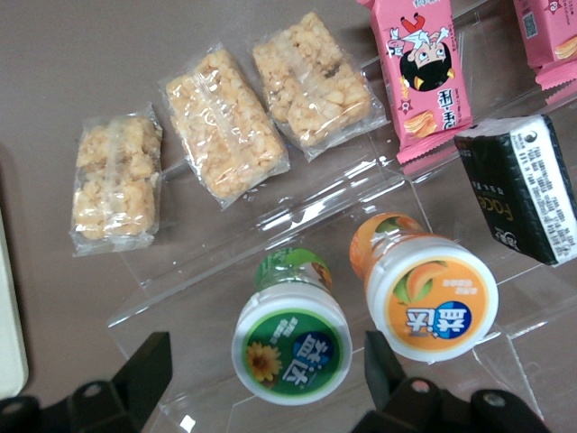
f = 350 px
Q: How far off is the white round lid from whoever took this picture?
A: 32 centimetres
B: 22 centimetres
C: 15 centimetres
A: C
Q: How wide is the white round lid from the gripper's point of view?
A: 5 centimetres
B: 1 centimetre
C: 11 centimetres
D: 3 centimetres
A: A
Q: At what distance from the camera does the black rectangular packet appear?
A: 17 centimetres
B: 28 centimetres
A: A
